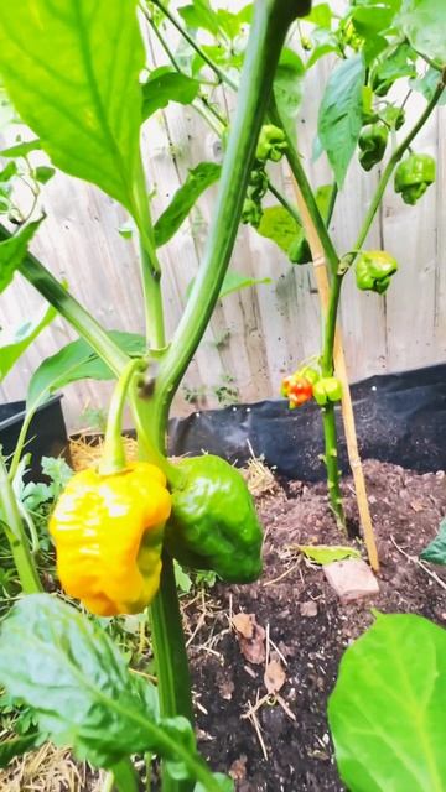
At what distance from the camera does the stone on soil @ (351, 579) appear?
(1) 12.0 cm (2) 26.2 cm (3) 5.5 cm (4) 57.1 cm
(4)
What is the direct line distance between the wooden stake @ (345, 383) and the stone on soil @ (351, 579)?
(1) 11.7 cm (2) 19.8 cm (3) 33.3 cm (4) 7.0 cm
(2)
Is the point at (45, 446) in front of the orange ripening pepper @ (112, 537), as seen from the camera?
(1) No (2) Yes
(1)
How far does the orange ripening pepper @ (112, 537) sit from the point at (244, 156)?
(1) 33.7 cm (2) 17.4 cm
(2)
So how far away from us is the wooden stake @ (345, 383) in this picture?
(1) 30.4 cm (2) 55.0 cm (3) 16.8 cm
(2)
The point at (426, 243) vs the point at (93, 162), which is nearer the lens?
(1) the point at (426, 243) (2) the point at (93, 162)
(2)
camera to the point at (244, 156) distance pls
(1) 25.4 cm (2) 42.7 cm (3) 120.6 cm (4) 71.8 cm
(1)
